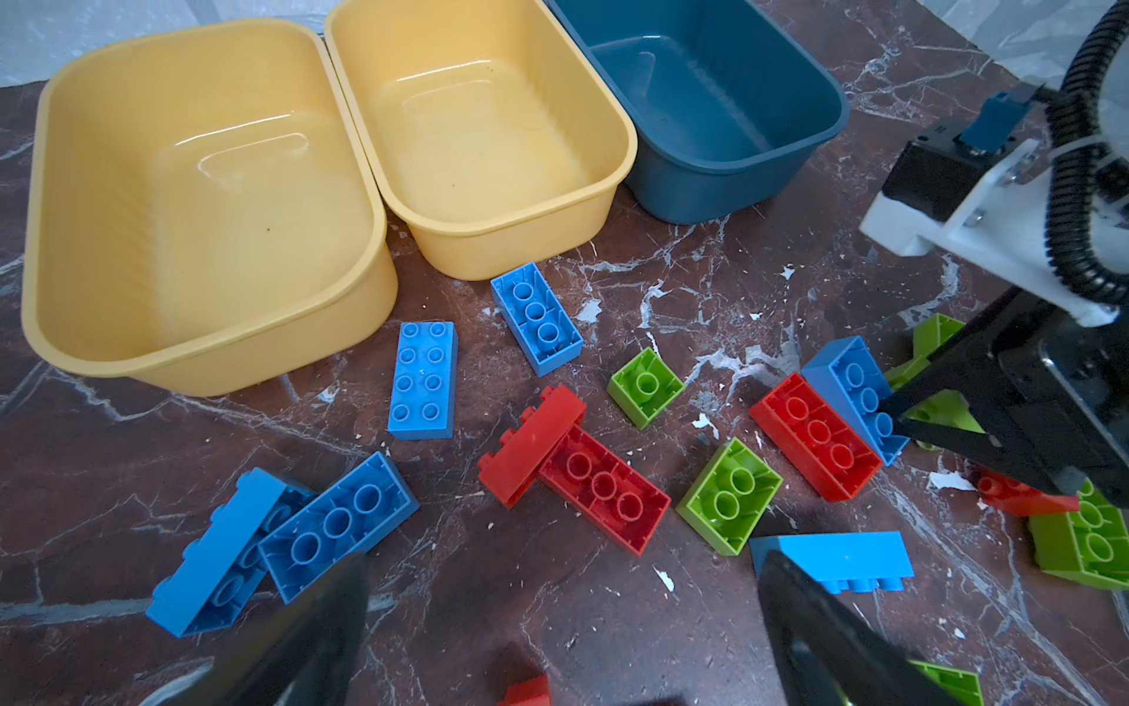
(1) Would 'it's to the left of the red lego @ (x=821, y=445)' be a correct hint for locating the blue brick @ (x=201, y=596) in this photo?
Solution: Yes.
(2) If the image's left-right axis were kept as is, which side of the red lego @ (x=821, y=445) would the blue lego @ (x=547, y=334) be on: left or right?
Solution: Left.
(3) To bring the camera into contact with one of the blue lego @ (x=547, y=334) or the blue brick @ (x=201, y=596), which needs less travel?
Solution: The blue brick.
(4) If you stood behind the lens, would the blue brick @ (x=201, y=596) be on your right compared to the blue lego @ (x=547, y=334)?
Solution: No.
(5) In a nearest-first ordering of the blue lego @ (x=547, y=334) and the blue brick @ (x=201, y=596) by distance from the camera, would placing the blue brick @ (x=201, y=596) first be correct or wrong?
Solution: Correct.
